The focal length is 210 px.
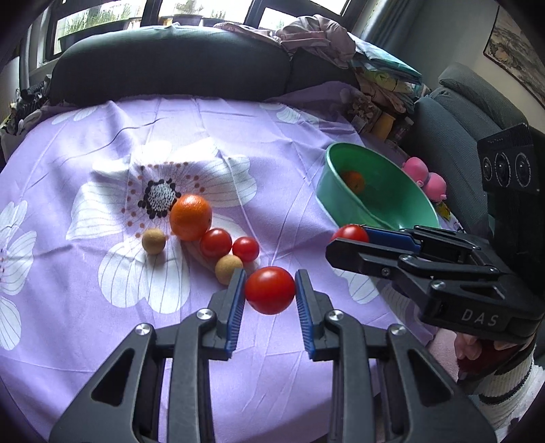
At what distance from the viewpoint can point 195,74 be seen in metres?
0.419

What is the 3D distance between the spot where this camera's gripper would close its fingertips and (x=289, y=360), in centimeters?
7.7

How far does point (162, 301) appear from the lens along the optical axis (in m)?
0.151

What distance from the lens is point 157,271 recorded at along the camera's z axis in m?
0.170

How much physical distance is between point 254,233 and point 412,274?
0.174 meters

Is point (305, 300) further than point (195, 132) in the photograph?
No

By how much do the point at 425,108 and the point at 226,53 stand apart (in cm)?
82.3

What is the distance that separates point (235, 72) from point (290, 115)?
207 mm

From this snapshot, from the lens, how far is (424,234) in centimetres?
12.8

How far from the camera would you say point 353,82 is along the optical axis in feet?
1.947

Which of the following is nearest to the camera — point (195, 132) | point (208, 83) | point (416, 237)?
point (416, 237)

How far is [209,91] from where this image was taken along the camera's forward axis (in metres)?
0.464

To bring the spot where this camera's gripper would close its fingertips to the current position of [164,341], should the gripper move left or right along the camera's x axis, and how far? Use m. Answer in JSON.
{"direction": "left", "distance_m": 0.043}

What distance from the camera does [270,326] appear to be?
0.540ft

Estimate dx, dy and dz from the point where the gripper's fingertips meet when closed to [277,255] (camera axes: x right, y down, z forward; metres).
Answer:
(0.005, -0.001, 0.091)

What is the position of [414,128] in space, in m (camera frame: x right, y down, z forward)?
(0.568, -0.381, 0.637)

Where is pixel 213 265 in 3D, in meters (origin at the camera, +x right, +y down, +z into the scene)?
(-0.058, 0.041, 0.194)

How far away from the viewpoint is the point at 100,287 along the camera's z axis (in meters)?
0.124

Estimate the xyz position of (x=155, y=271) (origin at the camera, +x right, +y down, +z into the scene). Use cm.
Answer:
(-10.9, 4.5, 16.9)

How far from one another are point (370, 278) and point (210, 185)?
20.9 centimetres

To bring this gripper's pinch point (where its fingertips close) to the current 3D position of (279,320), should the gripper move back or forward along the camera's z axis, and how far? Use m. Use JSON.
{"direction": "forward", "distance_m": 0.041}

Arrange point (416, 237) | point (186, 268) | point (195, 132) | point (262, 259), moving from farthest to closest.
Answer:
point (195, 132)
point (262, 259)
point (186, 268)
point (416, 237)

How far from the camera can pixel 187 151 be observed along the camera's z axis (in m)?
0.254

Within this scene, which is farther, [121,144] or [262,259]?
[121,144]

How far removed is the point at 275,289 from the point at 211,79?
0.567 metres

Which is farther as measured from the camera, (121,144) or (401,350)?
(121,144)

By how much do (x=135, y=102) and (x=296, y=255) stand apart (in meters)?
0.494
